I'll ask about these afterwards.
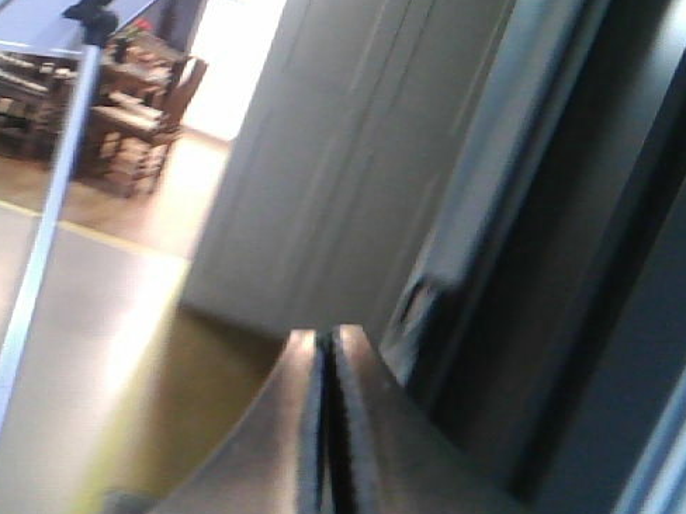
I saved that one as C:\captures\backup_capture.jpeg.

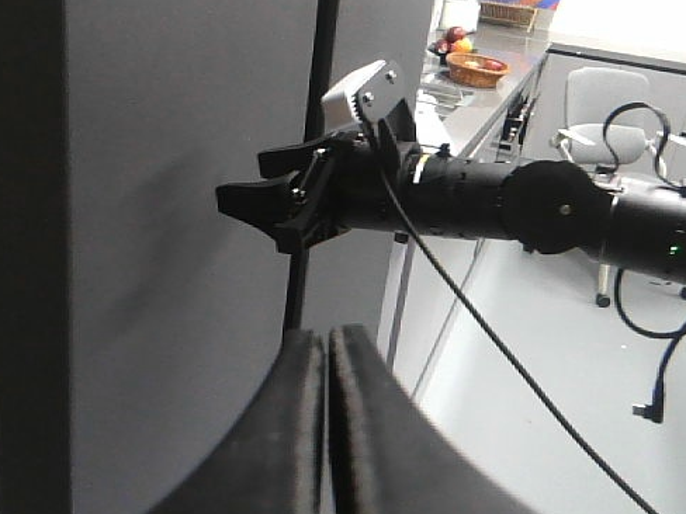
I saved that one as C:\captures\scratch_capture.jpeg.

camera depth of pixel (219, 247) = 2 feet
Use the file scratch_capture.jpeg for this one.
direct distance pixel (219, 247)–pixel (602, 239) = 1 foot
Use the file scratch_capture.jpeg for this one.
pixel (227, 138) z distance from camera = 2 feet
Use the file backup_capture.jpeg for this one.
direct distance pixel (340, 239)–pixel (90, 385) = 4 feet
